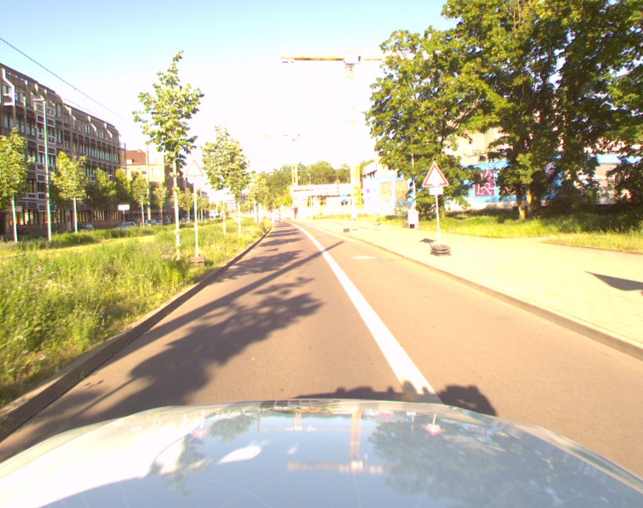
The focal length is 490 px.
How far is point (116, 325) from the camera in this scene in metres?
6.39

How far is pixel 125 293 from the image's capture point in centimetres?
835

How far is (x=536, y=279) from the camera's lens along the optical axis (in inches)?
391

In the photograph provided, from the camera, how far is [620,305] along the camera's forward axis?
284 inches

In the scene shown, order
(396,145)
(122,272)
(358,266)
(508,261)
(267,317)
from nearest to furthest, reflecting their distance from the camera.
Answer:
(267,317), (122,272), (508,261), (358,266), (396,145)

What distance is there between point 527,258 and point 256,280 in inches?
288

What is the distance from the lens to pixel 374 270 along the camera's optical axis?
1342cm

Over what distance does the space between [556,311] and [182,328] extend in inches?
202

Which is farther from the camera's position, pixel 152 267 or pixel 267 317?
pixel 152 267

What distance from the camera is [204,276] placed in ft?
36.0

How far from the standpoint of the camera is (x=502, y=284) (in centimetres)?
960

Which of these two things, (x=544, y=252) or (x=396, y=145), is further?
(x=396, y=145)

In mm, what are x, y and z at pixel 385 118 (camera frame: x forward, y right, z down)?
(34701, 4454, -9571)

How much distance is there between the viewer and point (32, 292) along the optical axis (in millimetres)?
5563

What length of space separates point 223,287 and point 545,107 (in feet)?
85.1

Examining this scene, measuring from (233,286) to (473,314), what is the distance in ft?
16.8

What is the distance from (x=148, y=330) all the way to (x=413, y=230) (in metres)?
26.8

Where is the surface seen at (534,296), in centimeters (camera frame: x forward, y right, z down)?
(824, 339, 64)

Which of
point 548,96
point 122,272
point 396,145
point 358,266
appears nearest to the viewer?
point 122,272

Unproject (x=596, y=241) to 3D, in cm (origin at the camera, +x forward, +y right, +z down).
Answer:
(1613, 862, -44)

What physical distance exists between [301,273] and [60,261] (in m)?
5.67

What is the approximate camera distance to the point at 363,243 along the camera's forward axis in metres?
25.0

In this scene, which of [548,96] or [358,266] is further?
[548,96]
